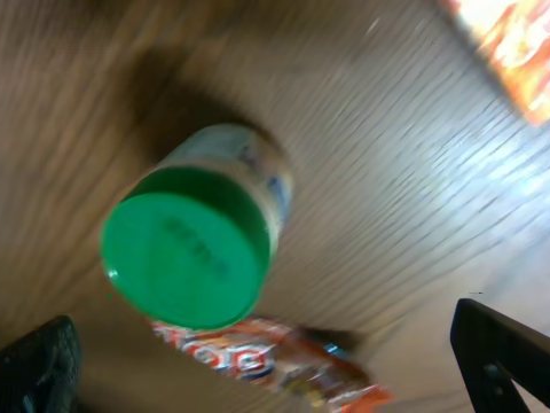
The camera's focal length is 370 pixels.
How do I get my jaws over to the green lid located at column 188, row 248? Need all three directions. No need to be exact. Use a full sentence. Using the gripper's own axes, the move from the fingertips to the green lid located at column 188, row 248 is 0.02 m left, 0.00 m up and 0.04 m forward.
